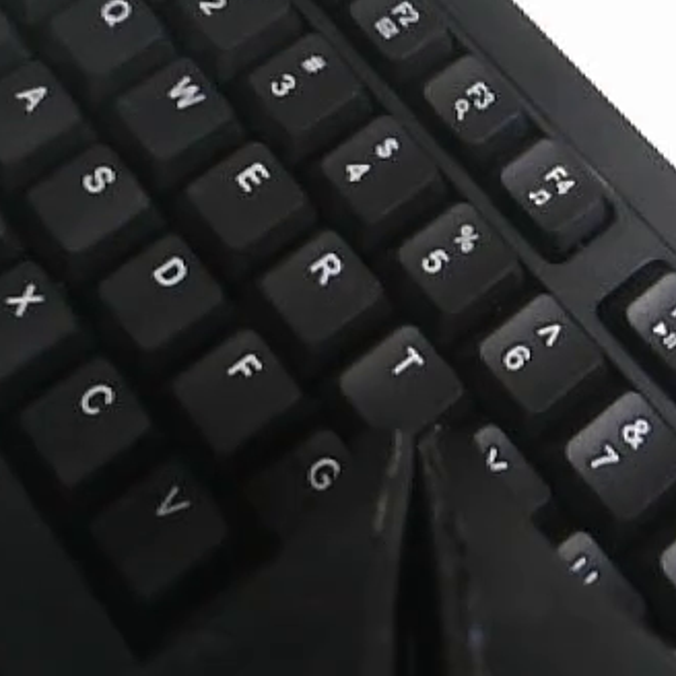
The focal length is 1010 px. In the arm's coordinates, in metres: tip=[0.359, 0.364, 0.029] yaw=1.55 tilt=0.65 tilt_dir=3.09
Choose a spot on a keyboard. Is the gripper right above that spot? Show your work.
Keyboard: at (165, 174)
Spot straight below the gripper: (404, 561)
Gap right in the image ≈ -0.037 m
Gap up in the image ≈ 0.057 m
Image right, in the arm's axes = (cos(yaw), sin(yaw)) = (cos(1.55), sin(1.55)) = (0.021, 1.000)
Image up, in the arm's axes = (-sin(yaw), cos(yaw)) = (-1.000, 0.021)
Move = gap right · image right + gap up · image up = -0.037 · (0.021, 1.000) + 0.057 · (-1.000, 0.021) = (-0.058, -0.036) m
New position = tip + move = (0.359, 0.364) + (-0.058, -0.036) = (0.301, 0.328) m
Distance to move = √((-0.058)² + (-0.036)²) = 0.068 m
Lined up (within 0.02 m)? 0.068 ≥ 0.02, so no
